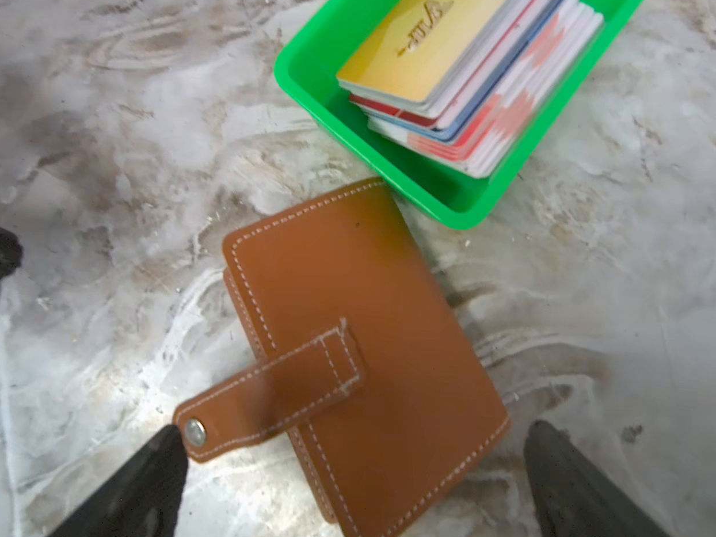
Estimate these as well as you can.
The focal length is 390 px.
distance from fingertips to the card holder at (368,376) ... 4cm.
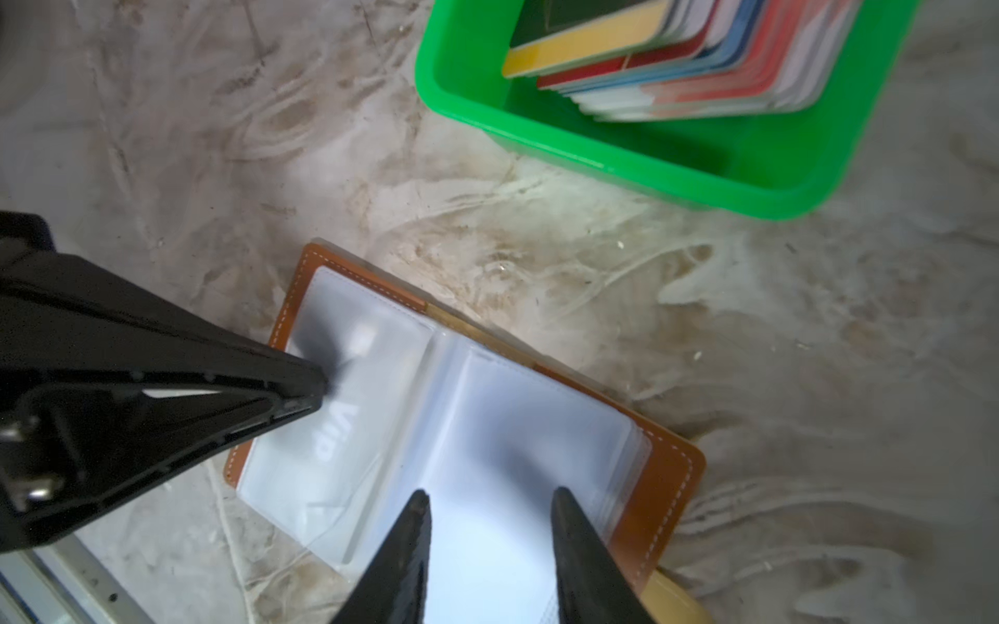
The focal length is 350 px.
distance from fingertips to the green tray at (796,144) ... 11cm.
